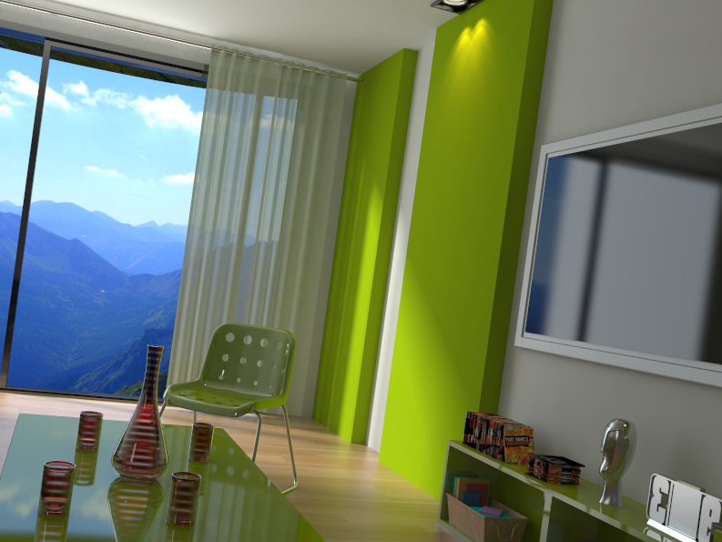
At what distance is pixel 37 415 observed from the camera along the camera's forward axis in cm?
307

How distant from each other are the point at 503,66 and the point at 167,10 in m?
2.36

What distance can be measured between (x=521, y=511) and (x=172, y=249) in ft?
29.6

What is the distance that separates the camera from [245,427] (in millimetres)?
5340

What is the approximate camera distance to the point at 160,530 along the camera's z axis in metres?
1.92

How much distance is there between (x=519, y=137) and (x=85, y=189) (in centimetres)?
889

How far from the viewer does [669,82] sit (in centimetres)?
307

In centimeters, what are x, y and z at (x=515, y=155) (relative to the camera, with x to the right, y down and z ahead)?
(73, -55, 387)

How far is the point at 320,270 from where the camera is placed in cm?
616

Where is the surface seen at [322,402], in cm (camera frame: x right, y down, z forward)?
(-28, 97, 596)

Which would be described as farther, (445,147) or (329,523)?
(445,147)

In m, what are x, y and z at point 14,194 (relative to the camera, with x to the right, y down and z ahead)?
(-4.81, -1.06, 11.05)

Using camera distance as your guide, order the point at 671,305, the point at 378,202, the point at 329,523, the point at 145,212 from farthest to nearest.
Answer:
1. the point at 145,212
2. the point at 378,202
3. the point at 329,523
4. the point at 671,305

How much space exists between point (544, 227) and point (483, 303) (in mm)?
502

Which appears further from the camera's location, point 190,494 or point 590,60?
point 590,60

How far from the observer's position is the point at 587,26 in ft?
11.9

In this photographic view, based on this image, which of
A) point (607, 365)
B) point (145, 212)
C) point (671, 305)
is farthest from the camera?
point (145, 212)

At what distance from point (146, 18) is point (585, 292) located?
3.65 m

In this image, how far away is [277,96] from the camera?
5855mm

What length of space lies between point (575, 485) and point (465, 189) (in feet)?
5.77

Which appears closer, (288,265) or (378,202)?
(378,202)

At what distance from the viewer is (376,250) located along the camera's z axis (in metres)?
5.36

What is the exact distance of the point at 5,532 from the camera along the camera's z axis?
175 cm
